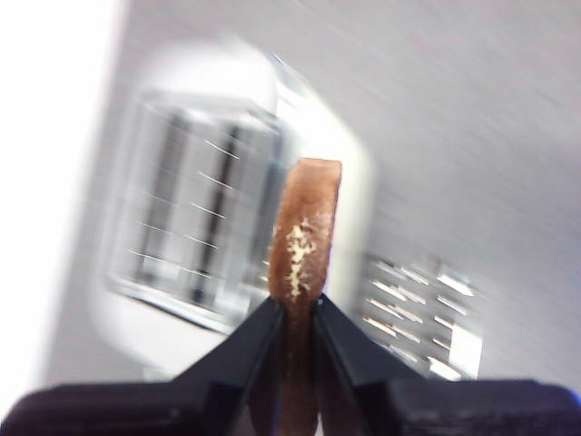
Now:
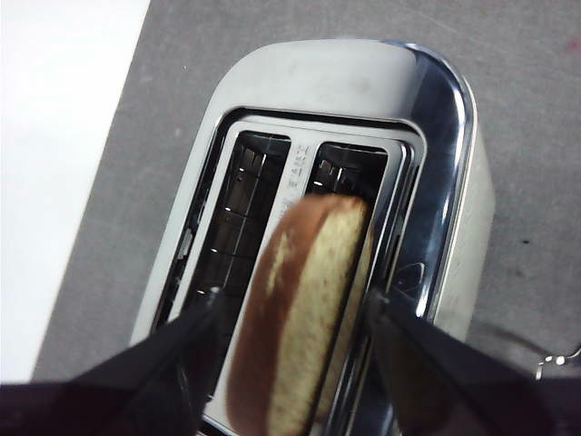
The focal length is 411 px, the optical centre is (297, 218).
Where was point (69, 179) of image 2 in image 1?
[37, 151]
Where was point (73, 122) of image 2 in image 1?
[38, 101]
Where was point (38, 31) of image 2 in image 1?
[5, 25]
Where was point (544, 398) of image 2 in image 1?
on the gripper
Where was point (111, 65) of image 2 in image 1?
[69, 52]
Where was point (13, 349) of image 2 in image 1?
out of view
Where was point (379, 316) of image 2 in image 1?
on the gripper
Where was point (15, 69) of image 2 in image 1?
out of view
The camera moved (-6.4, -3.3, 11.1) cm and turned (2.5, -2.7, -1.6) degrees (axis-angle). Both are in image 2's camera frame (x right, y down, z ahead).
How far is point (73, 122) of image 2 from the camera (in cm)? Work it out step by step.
In image 1: (38, 101)
Lens distortion: small
Corrected for the turn = (38, 101) rotated by (-2.5, 2.7, 1.6) degrees = (70, 116)
Shift in y = 116 − 122 = -6 px, too small to triangulate
Depth ≈ 52.1 cm
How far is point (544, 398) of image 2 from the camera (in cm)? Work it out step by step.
In image 1: it moves with the camera, so can't triangulate
Depth ≈ 5.5 cm
